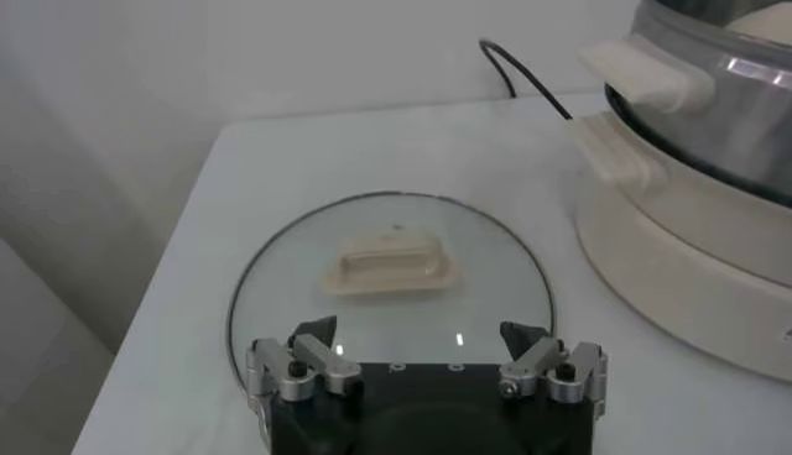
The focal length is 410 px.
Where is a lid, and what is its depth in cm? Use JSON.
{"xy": [402, 262], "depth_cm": 33.7}
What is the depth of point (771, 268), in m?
0.254
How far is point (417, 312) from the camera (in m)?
0.348
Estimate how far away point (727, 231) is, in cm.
26.0
